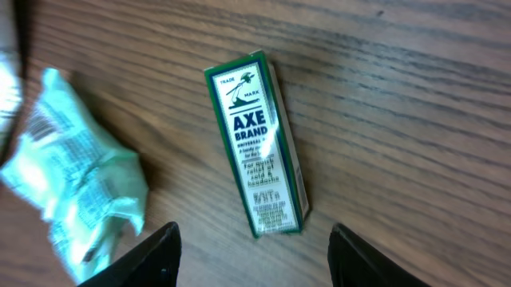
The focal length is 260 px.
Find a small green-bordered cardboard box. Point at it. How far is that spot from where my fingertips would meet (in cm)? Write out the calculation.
Where the fingertips would meet: at (252, 237), depth ≈ 9.5 cm
Small green-bordered cardboard box: at (242, 80), depth ≈ 11.9 cm
Forward = object depth - fingertip depth = 11.9 - 9.5 = 2.4 cm
Right of the fingertips ≈ -0.5 cm
Down from the fingertips ≈ -6.4 cm
Total distance = √(forward² + right² + down²) = √(2.4² + (-0.5)² + (-6.4)²) = 6.9 cm
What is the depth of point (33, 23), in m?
0.173
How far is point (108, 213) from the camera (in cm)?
12.6
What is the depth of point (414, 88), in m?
0.132
